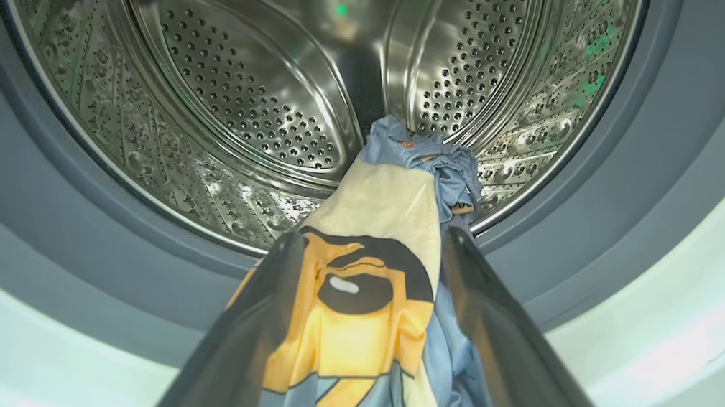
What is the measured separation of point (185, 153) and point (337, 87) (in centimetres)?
20.8

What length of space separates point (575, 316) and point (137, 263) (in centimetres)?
21.1

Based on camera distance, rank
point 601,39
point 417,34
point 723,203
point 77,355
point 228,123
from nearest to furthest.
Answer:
point 723,203
point 77,355
point 601,39
point 417,34
point 228,123

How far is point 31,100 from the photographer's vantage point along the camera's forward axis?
0.163m

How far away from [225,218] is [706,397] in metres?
0.422

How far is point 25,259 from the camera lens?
0.138 metres

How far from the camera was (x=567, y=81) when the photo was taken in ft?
1.235

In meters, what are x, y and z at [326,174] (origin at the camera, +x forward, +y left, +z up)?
(0.542, 0.055, 0.044)

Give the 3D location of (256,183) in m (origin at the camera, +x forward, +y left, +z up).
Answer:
(0.504, 0.149, 0.029)

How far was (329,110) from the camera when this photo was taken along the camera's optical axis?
18.90 inches

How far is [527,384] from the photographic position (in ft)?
0.209

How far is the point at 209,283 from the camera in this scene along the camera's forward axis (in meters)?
0.207

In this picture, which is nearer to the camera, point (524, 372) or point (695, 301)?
point (524, 372)

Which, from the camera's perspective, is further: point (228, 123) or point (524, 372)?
point (228, 123)

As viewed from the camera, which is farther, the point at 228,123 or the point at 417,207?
the point at 228,123

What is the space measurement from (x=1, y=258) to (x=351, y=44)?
0.382 metres

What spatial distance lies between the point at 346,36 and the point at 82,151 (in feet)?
1.036

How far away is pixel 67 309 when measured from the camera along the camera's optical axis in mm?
146

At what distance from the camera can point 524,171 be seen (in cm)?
39.2

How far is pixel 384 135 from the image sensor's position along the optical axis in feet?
1.023

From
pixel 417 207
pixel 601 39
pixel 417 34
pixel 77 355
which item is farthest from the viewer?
pixel 417 34

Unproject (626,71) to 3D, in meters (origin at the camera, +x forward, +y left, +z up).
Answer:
(0.172, -0.140, 0.070)

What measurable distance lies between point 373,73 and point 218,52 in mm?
201
